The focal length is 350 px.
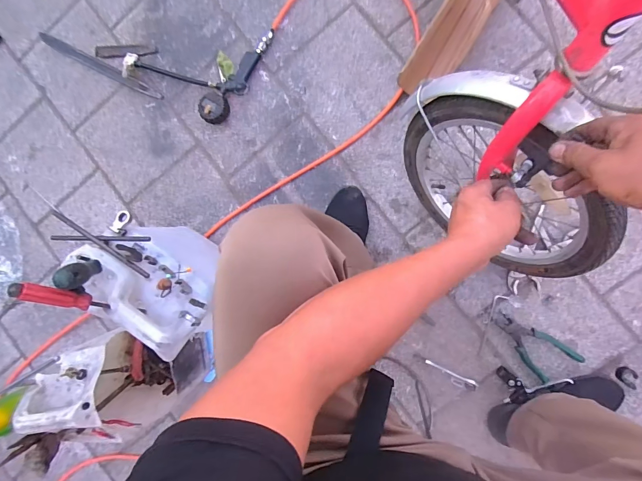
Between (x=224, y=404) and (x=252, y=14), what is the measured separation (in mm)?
903

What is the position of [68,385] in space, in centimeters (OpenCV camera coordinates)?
(-45.5, 26.2, 63.0)

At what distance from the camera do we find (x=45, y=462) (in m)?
0.603

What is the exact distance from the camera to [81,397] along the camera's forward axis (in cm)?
59.2

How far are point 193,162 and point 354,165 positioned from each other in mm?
403

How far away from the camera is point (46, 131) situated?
930 millimetres

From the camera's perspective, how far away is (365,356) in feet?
1.000

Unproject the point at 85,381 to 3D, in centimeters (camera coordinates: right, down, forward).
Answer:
(-41.5, 24.9, 61.6)

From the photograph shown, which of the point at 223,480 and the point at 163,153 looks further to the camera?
the point at 163,153

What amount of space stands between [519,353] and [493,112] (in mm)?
580

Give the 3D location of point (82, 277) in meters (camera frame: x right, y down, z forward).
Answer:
(-0.330, 0.052, 0.484)

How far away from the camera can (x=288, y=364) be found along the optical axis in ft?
0.863

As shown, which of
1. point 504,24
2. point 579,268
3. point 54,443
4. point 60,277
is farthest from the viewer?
point 504,24

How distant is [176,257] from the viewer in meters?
0.629

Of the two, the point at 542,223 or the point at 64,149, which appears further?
the point at 64,149

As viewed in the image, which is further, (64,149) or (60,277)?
(64,149)

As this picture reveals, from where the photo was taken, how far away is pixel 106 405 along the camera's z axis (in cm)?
77.5

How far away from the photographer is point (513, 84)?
0.442 m

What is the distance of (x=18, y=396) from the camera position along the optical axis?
614 mm

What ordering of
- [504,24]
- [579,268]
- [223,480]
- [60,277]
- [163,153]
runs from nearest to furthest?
[223,480] < [60,277] < [579,268] < [504,24] < [163,153]

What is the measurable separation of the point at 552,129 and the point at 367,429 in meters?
0.414

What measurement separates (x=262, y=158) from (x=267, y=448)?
0.731 metres

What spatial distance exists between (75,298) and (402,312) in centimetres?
45.9
